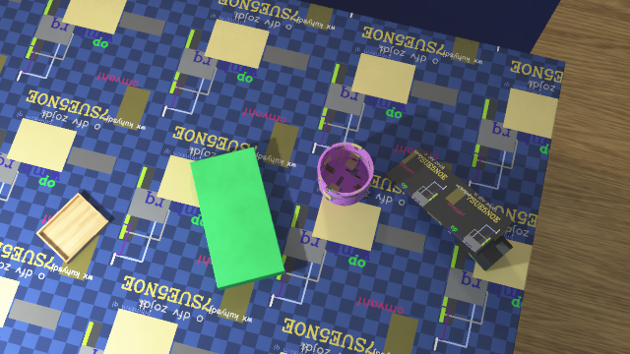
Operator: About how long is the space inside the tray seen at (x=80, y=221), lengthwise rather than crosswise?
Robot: 0.079 meters.
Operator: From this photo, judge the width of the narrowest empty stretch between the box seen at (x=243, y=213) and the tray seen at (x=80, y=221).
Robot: 0.136 meters.
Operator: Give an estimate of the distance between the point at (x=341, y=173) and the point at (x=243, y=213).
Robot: 0.161 meters.
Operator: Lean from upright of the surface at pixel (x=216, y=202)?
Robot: 90 degrees.
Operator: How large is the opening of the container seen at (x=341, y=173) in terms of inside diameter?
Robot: 0.073 meters.
